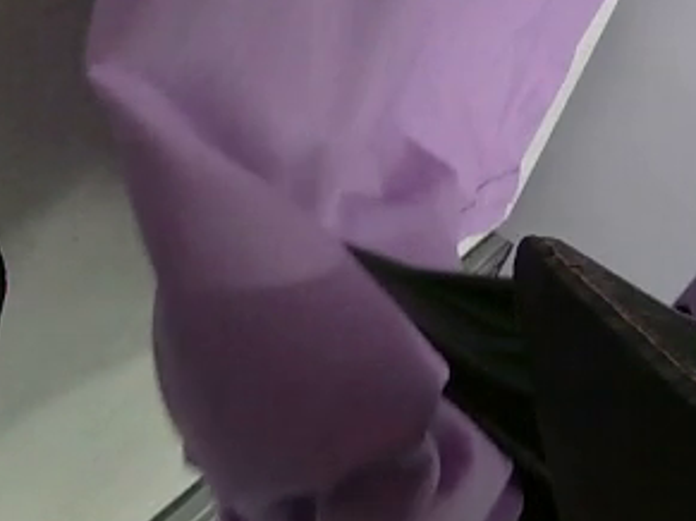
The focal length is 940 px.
[request] What distance is the spot at pixel column 13, row 154 from the camera at?
A. 17.7 centimetres B. 29.3 centimetres
[reply] A.
[request] Which one's nearer, the spot at pixel column 51, row 132 or the spot at pixel column 434, row 438?
A. the spot at pixel column 51, row 132 B. the spot at pixel column 434, row 438
[reply] B.
[request] Find the distance between the spot at pixel column 108, row 319 and the camera.
A. 25.3 centimetres B. 49.4 centimetres
[reply] A.
[request] Order the spot at pixel column 273, row 376 and the spot at pixel column 646, row 268 by distance to the camera: which is closest?
A. the spot at pixel column 646, row 268 B. the spot at pixel column 273, row 376
[reply] B.
[request] Are the camera and the spot at pixel column 149, row 201 separated by more than 6.3 centimetres?
A. No B. Yes
[reply] B.
